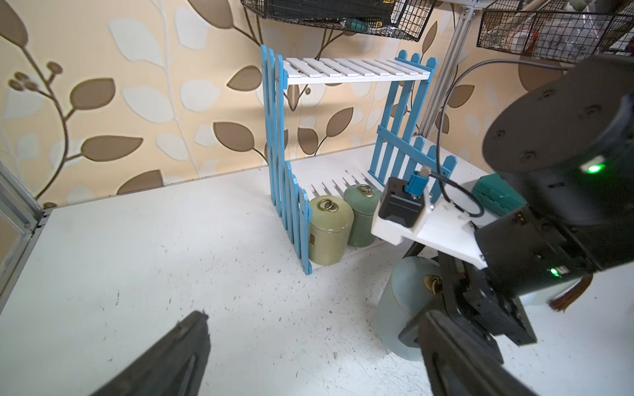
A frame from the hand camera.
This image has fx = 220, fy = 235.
more remote of the spot at pixel (521,93) and the spot at pixel (538,219): the spot at pixel (521,93)
the spot at pixel (553,225) camera range: 6.1 inches
measured depth of the spot at pixel (139,178): 20.7 inches
